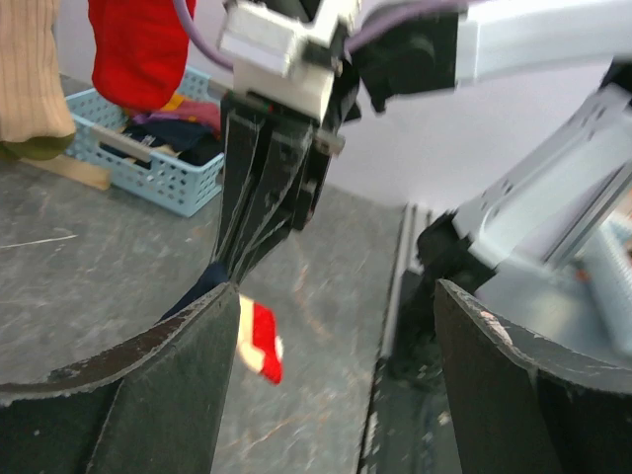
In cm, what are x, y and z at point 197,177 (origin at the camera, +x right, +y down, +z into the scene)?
(-14.5, -7.3, 53.2)

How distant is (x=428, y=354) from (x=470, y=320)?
412 millimetres

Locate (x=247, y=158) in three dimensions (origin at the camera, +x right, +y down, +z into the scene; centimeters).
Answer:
(-4.1, -4.8, 26.4)

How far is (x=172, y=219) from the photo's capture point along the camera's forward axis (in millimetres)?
566

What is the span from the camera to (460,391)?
0.113 m

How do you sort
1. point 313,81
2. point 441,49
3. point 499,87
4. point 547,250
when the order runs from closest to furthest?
point 313,81 < point 441,49 < point 499,87 < point 547,250

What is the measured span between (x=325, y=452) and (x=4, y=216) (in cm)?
42.5

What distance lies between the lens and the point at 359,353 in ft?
1.593

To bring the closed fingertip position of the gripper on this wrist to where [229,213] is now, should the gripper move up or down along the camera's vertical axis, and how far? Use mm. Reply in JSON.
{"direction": "up", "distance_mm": 34}

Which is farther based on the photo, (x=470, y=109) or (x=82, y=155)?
(x=470, y=109)

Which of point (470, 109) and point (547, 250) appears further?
point (547, 250)

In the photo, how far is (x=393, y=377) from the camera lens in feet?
1.536

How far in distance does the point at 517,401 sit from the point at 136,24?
36.0cm

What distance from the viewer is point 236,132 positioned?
25.8 cm

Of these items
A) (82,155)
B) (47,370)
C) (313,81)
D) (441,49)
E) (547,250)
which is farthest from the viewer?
(547,250)

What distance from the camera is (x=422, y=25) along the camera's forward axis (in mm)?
290

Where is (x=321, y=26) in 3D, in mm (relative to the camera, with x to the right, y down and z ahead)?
(3, -103, 207)

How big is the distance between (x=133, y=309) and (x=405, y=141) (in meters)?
0.509

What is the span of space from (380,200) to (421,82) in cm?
48.0

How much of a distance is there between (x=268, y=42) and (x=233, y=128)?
2.43 inches

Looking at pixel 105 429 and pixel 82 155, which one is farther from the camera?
pixel 82 155

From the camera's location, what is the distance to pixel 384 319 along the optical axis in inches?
21.28

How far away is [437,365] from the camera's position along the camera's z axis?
0.484 metres

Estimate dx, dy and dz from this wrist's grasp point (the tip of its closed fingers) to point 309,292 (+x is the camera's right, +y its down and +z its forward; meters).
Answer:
(-0.014, 0.051, 0.387)

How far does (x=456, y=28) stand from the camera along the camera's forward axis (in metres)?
0.293

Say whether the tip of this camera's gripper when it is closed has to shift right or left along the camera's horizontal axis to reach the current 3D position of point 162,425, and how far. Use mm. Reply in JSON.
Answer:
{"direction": "left", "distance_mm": 37}

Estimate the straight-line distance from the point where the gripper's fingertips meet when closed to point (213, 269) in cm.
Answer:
14.1
